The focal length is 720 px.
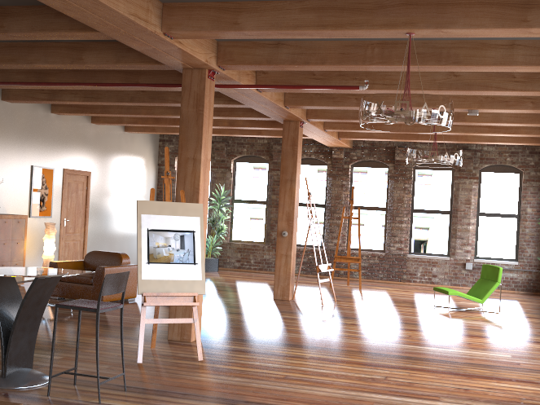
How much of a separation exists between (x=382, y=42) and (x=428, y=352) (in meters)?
3.54

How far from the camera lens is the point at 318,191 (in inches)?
684

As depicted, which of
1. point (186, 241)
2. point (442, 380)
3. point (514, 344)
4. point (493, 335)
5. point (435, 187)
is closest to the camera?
point (442, 380)

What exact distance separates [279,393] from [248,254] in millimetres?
11580

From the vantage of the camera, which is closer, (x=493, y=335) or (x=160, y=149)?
(x=493, y=335)

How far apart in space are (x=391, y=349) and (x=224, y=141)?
1033 centimetres

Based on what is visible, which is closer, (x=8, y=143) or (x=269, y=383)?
(x=269, y=383)

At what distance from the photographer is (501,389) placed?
6.60m

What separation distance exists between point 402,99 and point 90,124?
10.5 m

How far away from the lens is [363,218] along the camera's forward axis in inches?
671

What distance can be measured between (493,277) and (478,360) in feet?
15.1

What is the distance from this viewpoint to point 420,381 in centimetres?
676

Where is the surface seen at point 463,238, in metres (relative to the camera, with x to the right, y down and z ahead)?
(4.38, 0.81, 16.24)

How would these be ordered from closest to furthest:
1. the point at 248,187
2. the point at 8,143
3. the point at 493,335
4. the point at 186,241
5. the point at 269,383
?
the point at 269,383 < the point at 186,241 < the point at 493,335 < the point at 8,143 < the point at 248,187

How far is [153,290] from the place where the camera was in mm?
7141

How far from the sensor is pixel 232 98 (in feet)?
33.5

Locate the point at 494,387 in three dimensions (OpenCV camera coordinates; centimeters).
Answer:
(210, 173, 668)

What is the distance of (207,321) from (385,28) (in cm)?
503

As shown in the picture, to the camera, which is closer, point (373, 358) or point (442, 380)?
point (442, 380)

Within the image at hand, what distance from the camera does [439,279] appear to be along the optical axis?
1636 centimetres

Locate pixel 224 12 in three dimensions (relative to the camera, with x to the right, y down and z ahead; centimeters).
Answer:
(-41, -171, 653)

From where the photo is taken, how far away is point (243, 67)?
8143 millimetres

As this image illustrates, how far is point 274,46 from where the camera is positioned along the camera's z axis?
7.93 m
